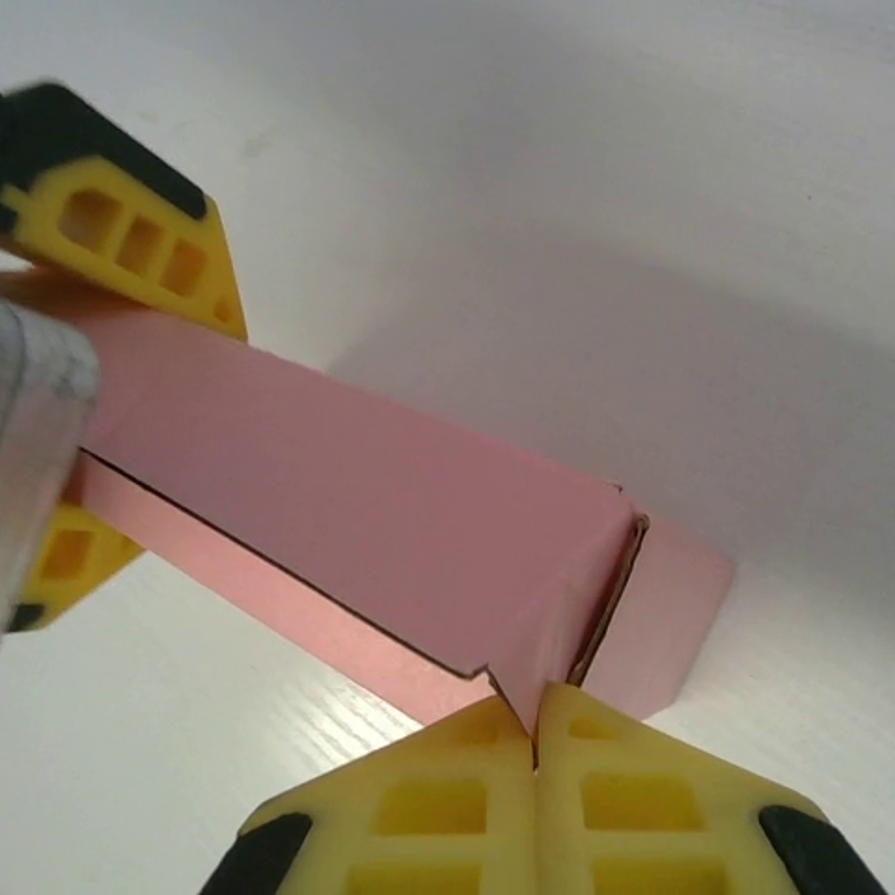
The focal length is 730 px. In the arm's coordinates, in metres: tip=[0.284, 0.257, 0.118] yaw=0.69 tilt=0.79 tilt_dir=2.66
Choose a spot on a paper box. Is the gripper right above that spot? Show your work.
Paper box: at (444, 564)
Going straight down, the gripper lands at: (649, 690)
Offset right in the image ≈ -0.005 m
Offset up in the image ≈ 0.019 m
Image right, in the arm's axes = (cos(yaw), sin(yaw)) = (cos(0.69), sin(0.69)) = (0.771, 0.637)
Image up, in the arm's axes = (-sin(yaw), cos(yaw)) = (-0.637, 0.771)
Move = offset right × image right + offset up × image up = -0.005 × (0.771, 0.637) + 0.019 × (-0.637, 0.771) = (-0.016, 0.011) m
Goal = tip + move = (0.284, 0.257) + (-0.016, 0.011) = (0.268, 0.268) m
Length of the move = √((-0.016)² + 0.011²) = 0.019 m
Lined up (within 0.02 m)? 0.019 < 0.02, so yes
